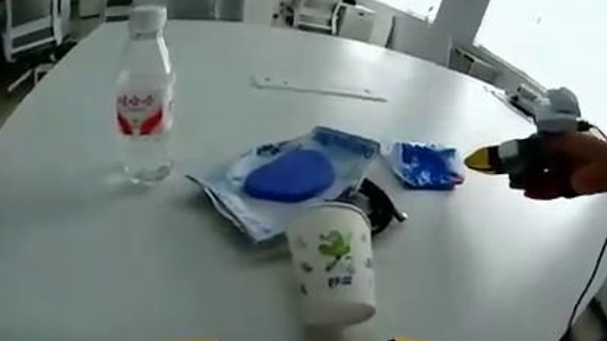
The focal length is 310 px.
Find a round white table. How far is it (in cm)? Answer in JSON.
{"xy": [46, 299], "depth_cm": 17.1}
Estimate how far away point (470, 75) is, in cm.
202.6
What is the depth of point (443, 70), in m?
1.221
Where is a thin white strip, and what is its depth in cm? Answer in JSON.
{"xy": [316, 88], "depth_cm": 57.7}
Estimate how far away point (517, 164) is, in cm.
33.5
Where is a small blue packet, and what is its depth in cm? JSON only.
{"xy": [423, 164], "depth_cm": 43.7}
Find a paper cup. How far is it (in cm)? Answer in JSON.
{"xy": [332, 265], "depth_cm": 20.6}
